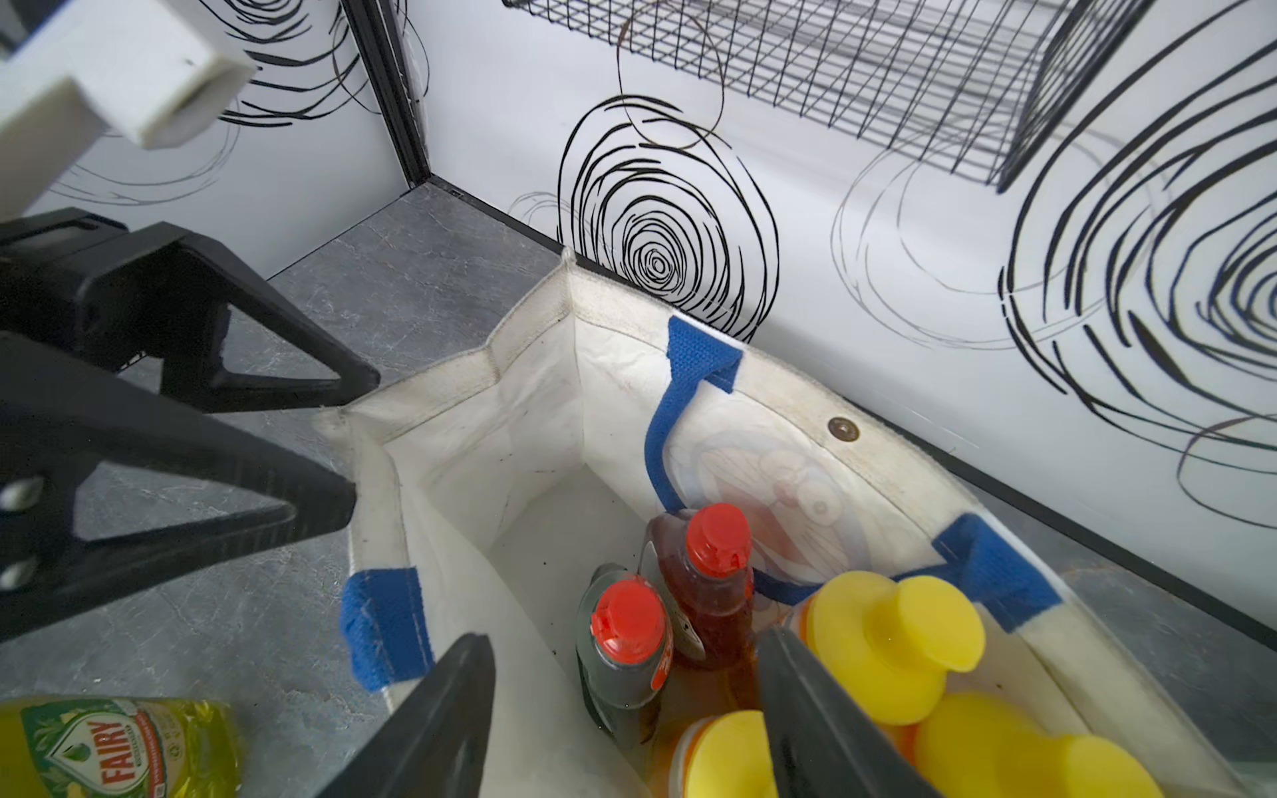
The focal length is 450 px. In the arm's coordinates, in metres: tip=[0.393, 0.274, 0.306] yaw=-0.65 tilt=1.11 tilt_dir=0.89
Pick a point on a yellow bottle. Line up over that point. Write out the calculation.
Yellow bottle: pixel (982, 749)
Spot straight below the gripper: (613, 707)
Offset right in the picture: about 0.127 m
Offset up in the picture: about -0.014 m
Picture right, in the arm's axes = (cos(yaw), sin(yaw)) = (cos(-0.65), sin(-0.65)) = (0.796, -0.605)
Picture up, in the arm's axes = (-sin(yaw), cos(yaw)) = (0.605, 0.796)
Move = offset right * picture right + offset up * picture up = 0.127 * (0.796, -0.605) + (-0.014) * (0.605, 0.796) = (0.093, -0.088) m
Goal = tip + move = (0.393, 0.274) + (0.093, -0.088) = (0.486, 0.186) m
Length of the move = sqrt(0.093^2 + (-0.088)^2) = 0.128 m
Already lined up (within 0.02 m)? 0.128 >= 0.02, so no
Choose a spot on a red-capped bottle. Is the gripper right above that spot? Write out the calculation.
Red-capped bottle: pixel (698, 546)
Spot straight below the gripper: (613, 707)
Offset right in the picture: about 0.038 m
Offset up in the picture: about 0.056 m
Picture right, in the arm's axes = (cos(yaw), sin(yaw)) = (cos(-0.65), sin(-0.65)) = (0.796, -0.605)
Picture up, in the arm's axes = (-sin(yaw), cos(yaw)) = (0.605, 0.796)
Move = offset right * picture right + offset up * picture up = 0.038 * (0.796, -0.605) + 0.056 * (0.605, 0.796) = (0.064, 0.022) m
Goal = tip + move = (0.393, 0.274) + (0.064, 0.022) = (0.457, 0.296) m
Length of the move = sqrt(0.064^2 + 0.022^2) = 0.068 m
Lined up (within 0.02 m)? 0.068 >= 0.02, so no
